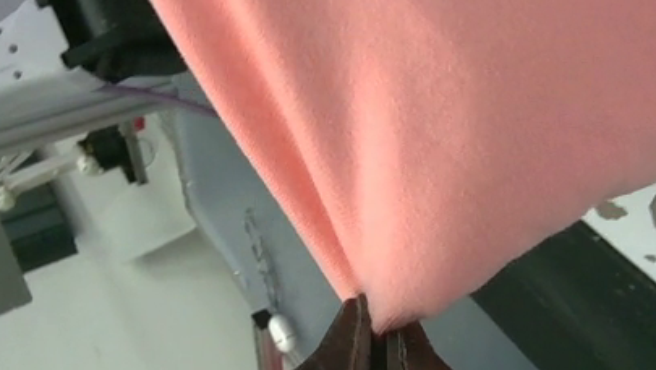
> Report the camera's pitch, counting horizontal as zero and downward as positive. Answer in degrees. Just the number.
23
